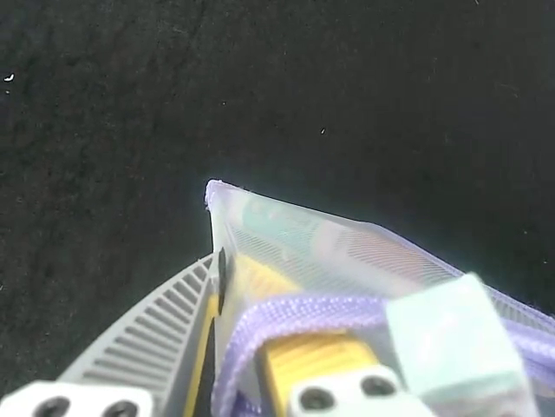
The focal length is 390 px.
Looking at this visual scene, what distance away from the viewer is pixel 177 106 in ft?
0.948

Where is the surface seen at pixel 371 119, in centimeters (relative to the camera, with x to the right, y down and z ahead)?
(7.4, -6.9, 30.7)

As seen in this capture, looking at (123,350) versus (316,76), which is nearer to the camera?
(123,350)

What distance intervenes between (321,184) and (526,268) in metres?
0.175

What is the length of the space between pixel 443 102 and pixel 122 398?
0.316 meters

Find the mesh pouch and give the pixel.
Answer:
(348, 252)

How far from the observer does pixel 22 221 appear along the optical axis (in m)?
0.266

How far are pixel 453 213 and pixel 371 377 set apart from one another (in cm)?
25.6

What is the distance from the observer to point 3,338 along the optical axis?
0.835ft

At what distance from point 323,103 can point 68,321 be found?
23.8 cm

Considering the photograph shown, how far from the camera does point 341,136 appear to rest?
302 mm

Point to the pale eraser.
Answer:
[459, 340]

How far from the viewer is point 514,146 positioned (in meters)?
0.321

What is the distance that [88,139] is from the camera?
0.911ft

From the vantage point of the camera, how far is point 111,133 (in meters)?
0.280

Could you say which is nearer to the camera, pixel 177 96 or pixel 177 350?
pixel 177 350

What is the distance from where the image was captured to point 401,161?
306 mm

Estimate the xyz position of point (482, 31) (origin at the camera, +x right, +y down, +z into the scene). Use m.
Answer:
(0.173, -0.147, 0.329)
